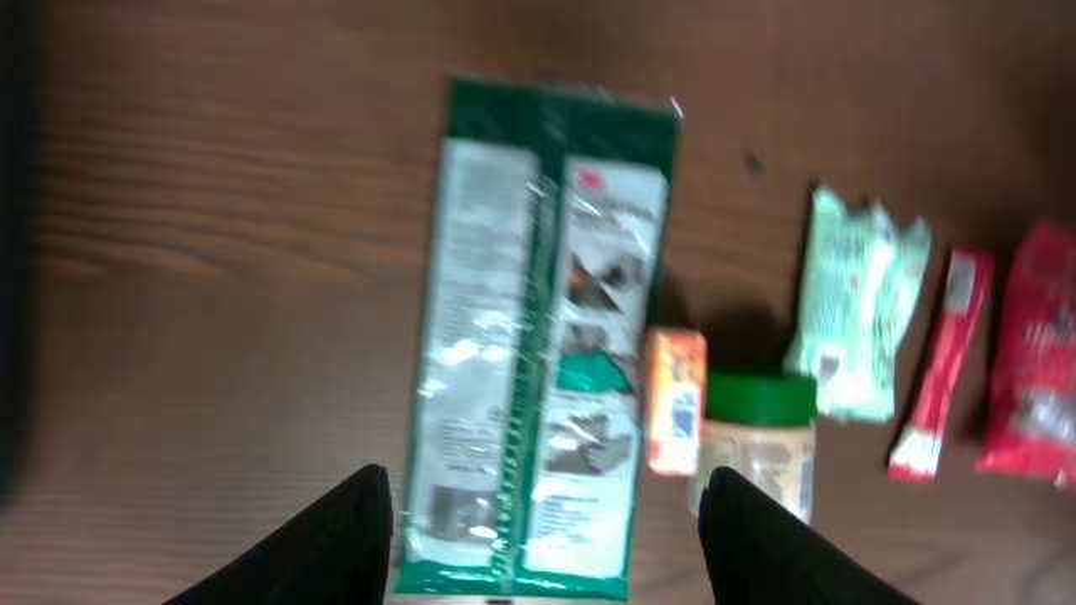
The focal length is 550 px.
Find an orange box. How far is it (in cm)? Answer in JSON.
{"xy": [675, 360], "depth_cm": 28.4}
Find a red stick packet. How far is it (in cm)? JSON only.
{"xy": [917, 452], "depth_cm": 35.6}
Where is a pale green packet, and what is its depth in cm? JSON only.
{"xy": [865, 266], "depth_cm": 32.6}
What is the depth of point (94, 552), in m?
0.30
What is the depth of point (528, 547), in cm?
31.4
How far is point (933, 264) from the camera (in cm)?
35.8
